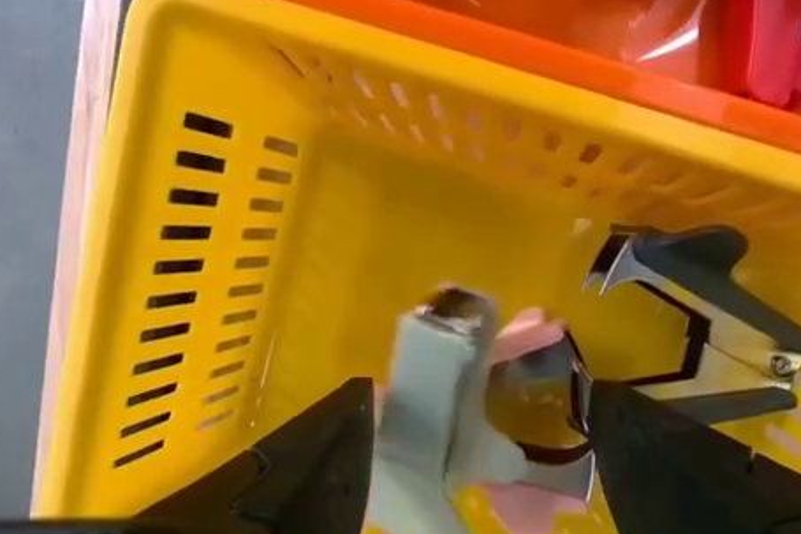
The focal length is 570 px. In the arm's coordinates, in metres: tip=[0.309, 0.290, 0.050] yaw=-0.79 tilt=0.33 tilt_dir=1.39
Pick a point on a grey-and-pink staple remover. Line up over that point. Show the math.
Grey-and-pink staple remover: pixel (465, 425)
Spot straight below the gripper: (502, 398)
Offset right in the image ≈ -0.007 m
Offset up in the image ≈ -0.004 m
Image right, in the arm's axes = (cos(yaw), sin(yaw)) = (cos(-0.79), sin(-0.79)) = (0.704, -0.710)
Image up, in the arm's axes = (-sin(yaw), cos(yaw)) = (0.710, 0.704)
Move = offset right · image right + offset up · image up = -0.007 · (0.704, -0.710) + (-0.004) · (0.710, 0.704) = (-0.008, 0.002) m
Target = tip + move = (0.309, 0.290) + (-0.008, 0.002) = (0.301, 0.292) m
Distance to move = √((-0.008)² + 0.002²) = 0.008 m
Lined up already (within 0.02 m)? 0.008 < 0.02, so yes
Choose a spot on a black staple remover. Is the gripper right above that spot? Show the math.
Black staple remover: pixel (703, 319)
Spot straight below the gripper: (502, 398)
Offset right in the image ≈ 0.043 m
Offset up in the image ≈ 0.016 m
Image right, in the arm's axes = (cos(yaw), sin(yaw)) = (cos(-0.79), sin(-0.79)) = (0.704, -0.710)
Image up, in the arm's axes = (-sin(yaw), cos(yaw)) = (0.710, 0.704)
Move = offset right · image right + offset up · image up = 0.043 · (0.704, -0.710) + 0.016 · (0.710, 0.704) = (0.042, -0.019) m
Target = tip + move = (0.309, 0.290) + (0.042, -0.019) = (0.351, 0.271) m
Distance to move = √(0.042² + (-0.019)²) = 0.046 m
Lined up (within 0.02 m)? 0.046 ≥ 0.02, so no
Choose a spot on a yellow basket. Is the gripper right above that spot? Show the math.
Yellow basket: pixel (227, 258)
Spot straight below the gripper: (502, 398)
Offset right in the image ≈ -0.056 m
Offset up in the image ≈ 0.030 m
Image right, in the arm's axes = (cos(yaw), sin(yaw)) = (cos(-0.79), sin(-0.79)) = (0.704, -0.710)
Image up, in the arm's axes = (-sin(yaw), cos(yaw)) = (0.710, 0.704)
Move = offset right · image right + offset up · image up = -0.056 · (0.704, -0.710) + 0.030 · (0.710, 0.704) = (-0.018, 0.061) m
Target = tip + move = (0.309, 0.290) + (-0.018, 0.061) = (0.291, 0.351) m
Distance to move = √((-0.018)² + 0.061²) = 0.064 m
Lined up (within 0.02 m)? 0.064 ≥ 0.02, so no
